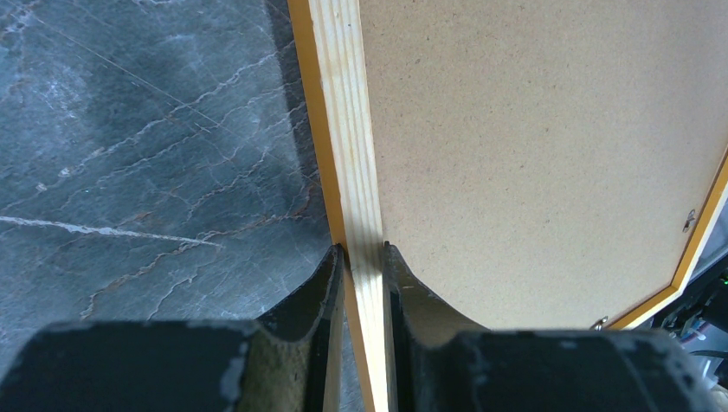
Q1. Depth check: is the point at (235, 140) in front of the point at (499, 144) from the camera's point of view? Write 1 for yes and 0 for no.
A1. 1

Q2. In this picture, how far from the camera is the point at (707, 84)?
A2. 232 mm

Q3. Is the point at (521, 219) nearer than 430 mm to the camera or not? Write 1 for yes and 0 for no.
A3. 1

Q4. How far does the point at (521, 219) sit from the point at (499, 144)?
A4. 52 mm

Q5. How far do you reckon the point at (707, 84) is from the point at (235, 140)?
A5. 287 mm

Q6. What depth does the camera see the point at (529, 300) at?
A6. 240 mm

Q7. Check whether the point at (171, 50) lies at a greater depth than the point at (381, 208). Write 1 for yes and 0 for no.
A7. 0

